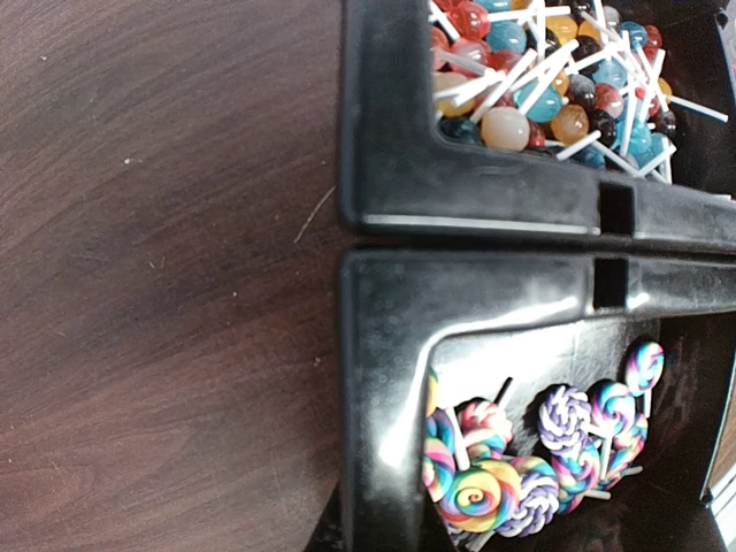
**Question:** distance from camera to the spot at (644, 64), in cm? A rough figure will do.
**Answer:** approximately 12 centimeters

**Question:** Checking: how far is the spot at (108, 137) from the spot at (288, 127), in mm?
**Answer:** approximately 99 millimeters

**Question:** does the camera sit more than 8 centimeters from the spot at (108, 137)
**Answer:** yes

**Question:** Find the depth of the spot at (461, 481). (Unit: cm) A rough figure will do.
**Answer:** approximately 11 centimeters

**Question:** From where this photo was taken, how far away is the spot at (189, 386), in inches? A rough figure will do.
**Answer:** approximately 7 inches

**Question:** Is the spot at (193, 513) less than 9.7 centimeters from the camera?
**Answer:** no

